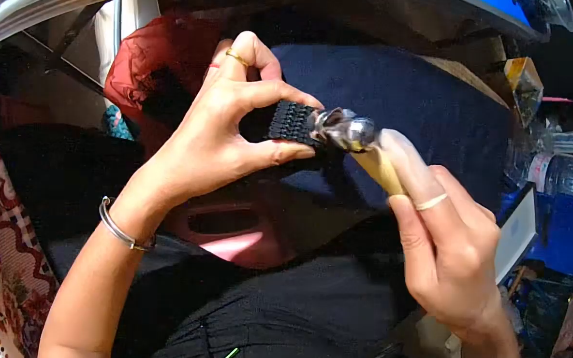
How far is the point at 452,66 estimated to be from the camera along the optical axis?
0.883ft

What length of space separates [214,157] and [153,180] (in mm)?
47

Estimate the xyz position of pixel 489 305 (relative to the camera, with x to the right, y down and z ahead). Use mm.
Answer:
(150, 87, 166)

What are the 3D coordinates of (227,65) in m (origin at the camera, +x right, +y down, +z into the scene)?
(-0.040, -0.080, 0.195)

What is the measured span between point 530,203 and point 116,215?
1.096 metres

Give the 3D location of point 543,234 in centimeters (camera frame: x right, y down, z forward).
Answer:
(93.9, 16.7, 77.4)

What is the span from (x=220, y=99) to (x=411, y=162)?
121 mm

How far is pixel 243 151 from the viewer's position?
0.649 feet

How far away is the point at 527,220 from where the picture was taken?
766 millimetres

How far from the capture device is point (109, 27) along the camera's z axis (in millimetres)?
596

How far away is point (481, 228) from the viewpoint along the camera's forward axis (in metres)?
0.138

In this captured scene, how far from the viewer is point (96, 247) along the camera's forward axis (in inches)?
8.05

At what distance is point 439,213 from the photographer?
141 mm

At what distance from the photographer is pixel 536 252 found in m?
0.766

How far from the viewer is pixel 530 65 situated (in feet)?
2.290
